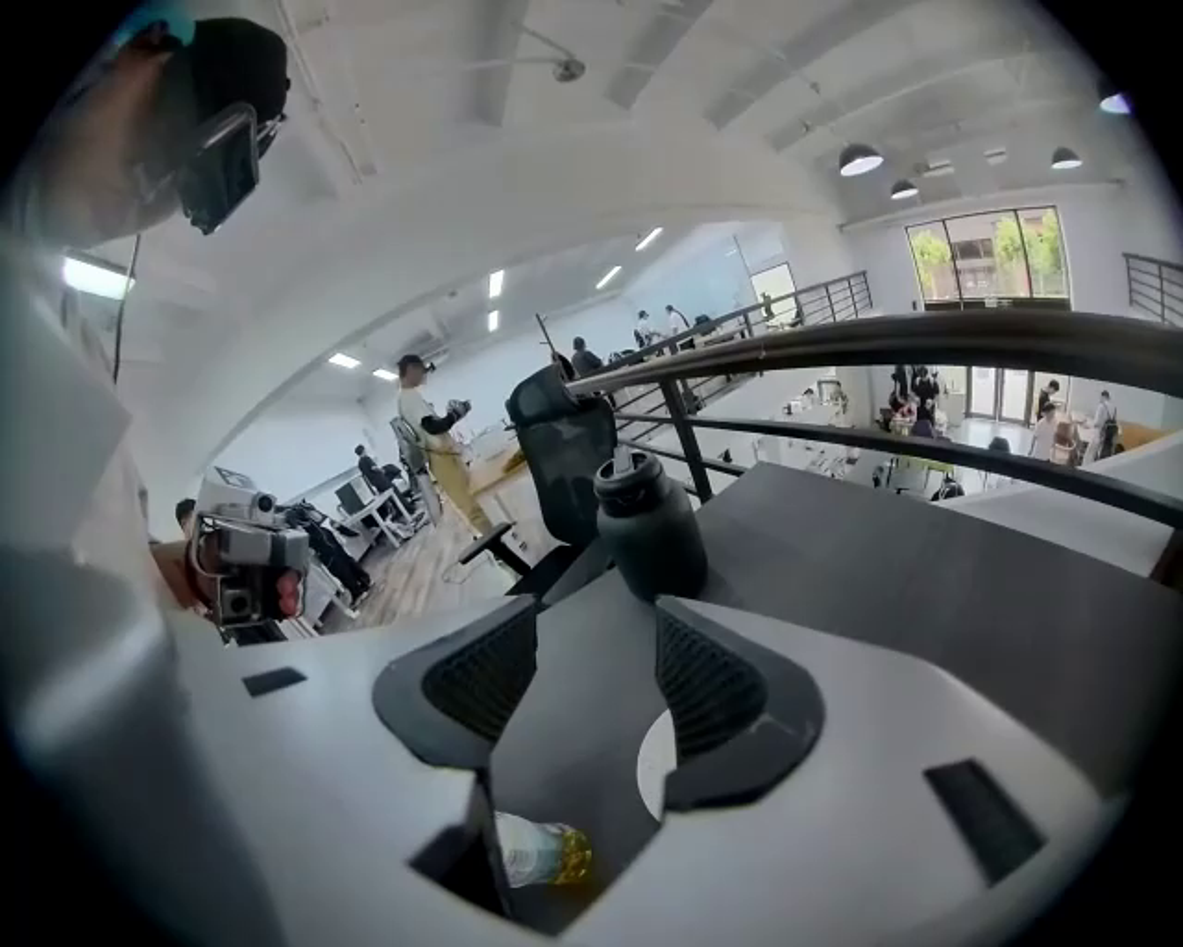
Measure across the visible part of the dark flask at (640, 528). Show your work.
Real size ≈ 12.0 cm
Opposite edges: (606, 541), (692, 509)
Size in pixels = √((692 − 606)² + (541 − 509)²) = 92 px
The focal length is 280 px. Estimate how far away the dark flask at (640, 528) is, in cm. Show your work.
Distance from the camera = focal length × real size ÷ size in pixels = 280 × 12.0 ÷ 92 = 36.5 cm
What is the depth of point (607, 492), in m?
0.343
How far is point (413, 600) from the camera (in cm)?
247.0
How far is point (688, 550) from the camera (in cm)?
35.3
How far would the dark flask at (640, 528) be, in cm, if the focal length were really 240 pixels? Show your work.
Distance from the camera = focal length × real size ÷ size in pixels = 240 × 12.0 ÷ 92 = 31.3 cm
